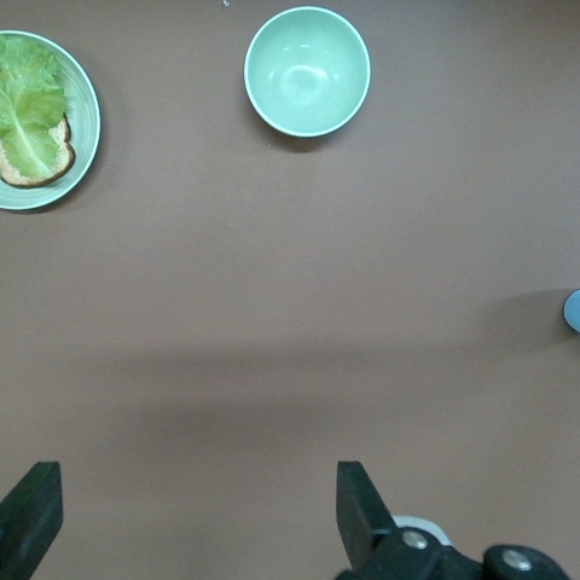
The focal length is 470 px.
Is the light blue cup at pixel (307, 63) more than 6 centimetres wide, edge to edge? True or false? True
